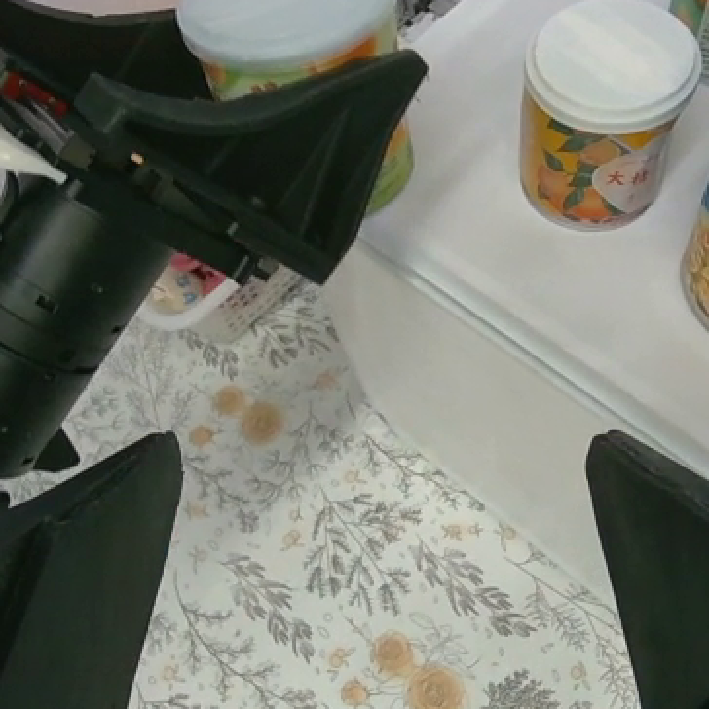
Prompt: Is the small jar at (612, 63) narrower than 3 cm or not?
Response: no

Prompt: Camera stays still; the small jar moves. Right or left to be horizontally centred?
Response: left

